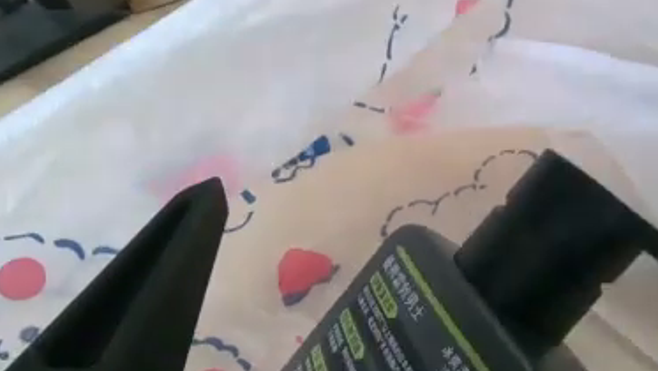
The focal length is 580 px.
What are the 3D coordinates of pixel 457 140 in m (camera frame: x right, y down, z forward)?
(0.052, -0.018, 0.228)

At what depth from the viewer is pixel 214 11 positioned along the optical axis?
15.2 cm

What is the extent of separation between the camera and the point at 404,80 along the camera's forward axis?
0.193m

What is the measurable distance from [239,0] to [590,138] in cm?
13.0

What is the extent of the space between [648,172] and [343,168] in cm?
10.5

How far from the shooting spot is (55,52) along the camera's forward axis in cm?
65.3

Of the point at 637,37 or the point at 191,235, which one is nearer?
the point at 191,235

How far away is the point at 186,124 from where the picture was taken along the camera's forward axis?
16.2 cm

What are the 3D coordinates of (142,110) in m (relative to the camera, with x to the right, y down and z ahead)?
(-0.047, -0.019, 0.157)

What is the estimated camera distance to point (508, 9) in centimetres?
18.9

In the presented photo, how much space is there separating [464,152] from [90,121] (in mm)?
137

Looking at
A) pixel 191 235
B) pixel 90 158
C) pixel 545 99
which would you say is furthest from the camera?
pixel 545 99

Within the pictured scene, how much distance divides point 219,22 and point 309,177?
6.4 centimetres

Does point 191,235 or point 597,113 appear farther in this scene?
point 597,113

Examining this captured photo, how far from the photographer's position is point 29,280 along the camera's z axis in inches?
6.19

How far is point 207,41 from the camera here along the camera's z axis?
0.509 ft

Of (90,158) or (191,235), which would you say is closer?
(191,235)

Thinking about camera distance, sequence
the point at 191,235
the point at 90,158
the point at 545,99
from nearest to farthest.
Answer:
the point at 191,235
the point at 90,158
the point at 545,99

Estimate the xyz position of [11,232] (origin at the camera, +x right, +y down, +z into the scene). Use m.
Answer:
(-0.078, 0.012, 0.153)

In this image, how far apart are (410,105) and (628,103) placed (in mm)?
75

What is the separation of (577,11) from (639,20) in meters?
0.020

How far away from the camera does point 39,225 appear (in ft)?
0.512

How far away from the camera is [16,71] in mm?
635
